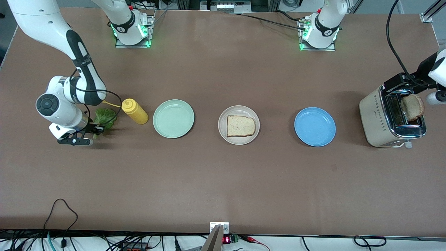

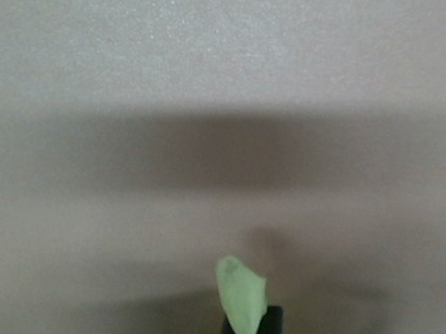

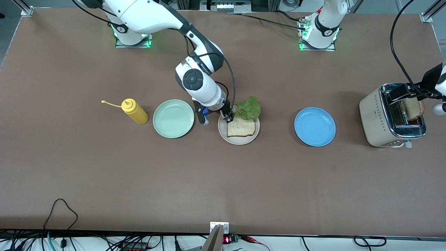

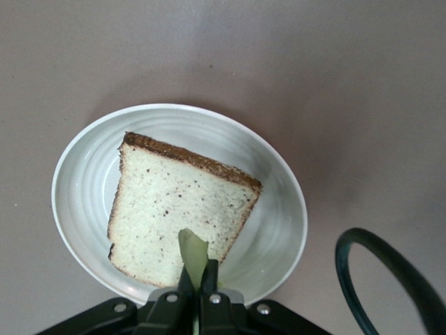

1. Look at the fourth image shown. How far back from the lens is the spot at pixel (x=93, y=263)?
About 26.1 cm
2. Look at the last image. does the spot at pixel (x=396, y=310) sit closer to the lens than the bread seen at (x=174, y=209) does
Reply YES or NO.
NO
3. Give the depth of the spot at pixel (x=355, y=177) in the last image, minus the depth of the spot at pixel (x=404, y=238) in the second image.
4.6 cm
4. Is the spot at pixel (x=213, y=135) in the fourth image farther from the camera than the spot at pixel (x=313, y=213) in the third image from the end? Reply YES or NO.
YES
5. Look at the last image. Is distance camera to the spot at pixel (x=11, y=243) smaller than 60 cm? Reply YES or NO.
YES
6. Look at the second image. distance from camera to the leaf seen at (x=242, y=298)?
About 15.1 cm
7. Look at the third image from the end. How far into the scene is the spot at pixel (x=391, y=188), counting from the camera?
About 17.4 cm
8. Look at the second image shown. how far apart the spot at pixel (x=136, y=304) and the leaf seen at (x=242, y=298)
About 5.2 cm
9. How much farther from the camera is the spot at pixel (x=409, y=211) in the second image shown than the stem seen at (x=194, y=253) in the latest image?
2.8 cm
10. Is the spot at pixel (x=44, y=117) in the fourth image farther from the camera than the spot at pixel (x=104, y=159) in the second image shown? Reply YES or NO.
YES
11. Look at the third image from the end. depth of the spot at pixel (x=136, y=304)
About 18.5 cm
